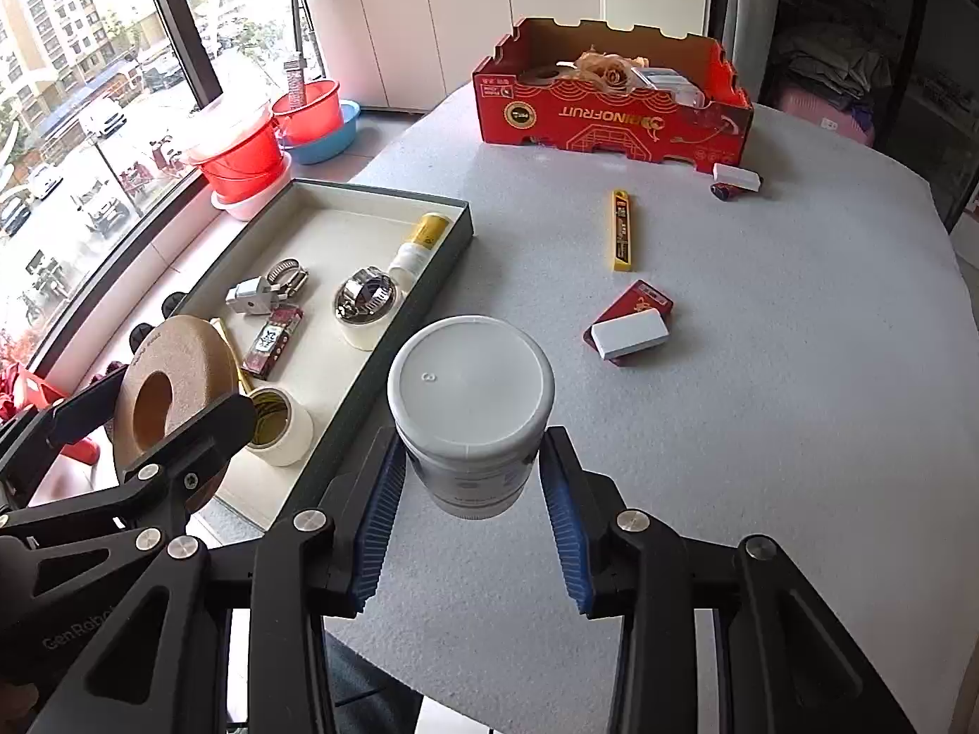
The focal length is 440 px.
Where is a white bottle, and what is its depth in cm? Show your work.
Position in the image: (472, 409)
Endpoints: (387, 386), (540, 440)
Size in the image = √((540 − 387)² + (440 − 386)²) = 162 px
Actual size ≈ 3.7 cm
Distance from the camera = focal length × actual size / size in the image = 440 × 3.7 / 162 = 10.0 cm
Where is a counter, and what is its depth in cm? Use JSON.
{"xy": [784, 409], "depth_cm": 24.2}
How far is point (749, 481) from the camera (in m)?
0.220
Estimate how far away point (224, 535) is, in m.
0.238
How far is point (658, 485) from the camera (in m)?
0.231
